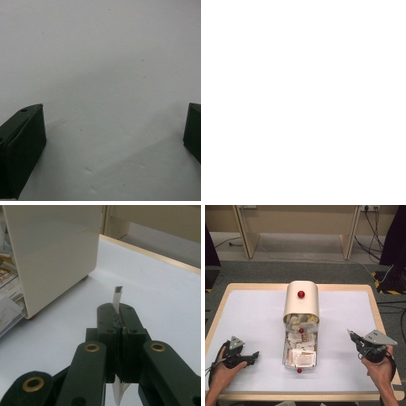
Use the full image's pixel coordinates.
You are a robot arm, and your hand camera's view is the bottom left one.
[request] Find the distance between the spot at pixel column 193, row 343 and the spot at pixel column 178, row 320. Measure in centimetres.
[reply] about 4.1 cm
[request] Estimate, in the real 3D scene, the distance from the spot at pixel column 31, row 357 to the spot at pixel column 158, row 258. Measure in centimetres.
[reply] about 35.1 cm
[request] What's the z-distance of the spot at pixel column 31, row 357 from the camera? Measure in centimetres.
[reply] about 20.9 cm
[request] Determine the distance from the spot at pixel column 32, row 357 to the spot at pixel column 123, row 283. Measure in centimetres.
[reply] about 20.2 cm
